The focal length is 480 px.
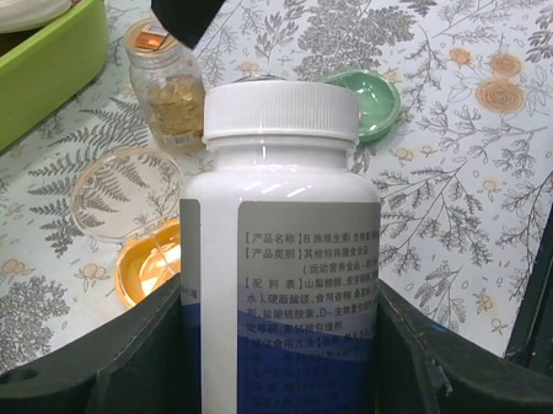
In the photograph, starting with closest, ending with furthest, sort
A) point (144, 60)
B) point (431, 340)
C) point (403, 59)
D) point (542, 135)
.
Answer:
point (431, 340) → point (144, 60) → point (542, 135) → point (403, 59)

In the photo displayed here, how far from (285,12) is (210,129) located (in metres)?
0.414

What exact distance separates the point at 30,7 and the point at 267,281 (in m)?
0.339

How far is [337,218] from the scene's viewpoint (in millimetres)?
101

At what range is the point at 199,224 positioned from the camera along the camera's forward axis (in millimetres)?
105

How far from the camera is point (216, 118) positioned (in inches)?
4.27

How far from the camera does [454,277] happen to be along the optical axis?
317 mm

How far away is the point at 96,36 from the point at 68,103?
65mm

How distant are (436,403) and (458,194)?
304mm

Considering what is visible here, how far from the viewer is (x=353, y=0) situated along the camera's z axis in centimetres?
48.9

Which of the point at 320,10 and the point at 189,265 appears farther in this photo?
the point at 320,10

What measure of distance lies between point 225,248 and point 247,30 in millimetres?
414

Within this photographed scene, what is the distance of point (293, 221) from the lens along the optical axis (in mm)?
98

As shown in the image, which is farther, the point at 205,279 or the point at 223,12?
the point at 223,12

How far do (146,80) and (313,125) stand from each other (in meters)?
0.259

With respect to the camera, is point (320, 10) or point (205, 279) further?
point (320, 10)

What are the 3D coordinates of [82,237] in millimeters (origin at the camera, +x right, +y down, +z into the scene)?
(-141, 23, 353)

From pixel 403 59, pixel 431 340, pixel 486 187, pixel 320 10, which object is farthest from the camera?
pixel 320 10

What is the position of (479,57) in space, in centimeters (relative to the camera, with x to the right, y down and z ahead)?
(18.3, -13.5, 43.4)

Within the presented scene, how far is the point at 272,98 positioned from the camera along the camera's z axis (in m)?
0.103

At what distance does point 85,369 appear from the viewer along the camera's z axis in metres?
0.078

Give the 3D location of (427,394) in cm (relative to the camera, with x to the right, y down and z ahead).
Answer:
(2.5, 3.1, 7.7)

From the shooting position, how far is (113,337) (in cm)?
9.3
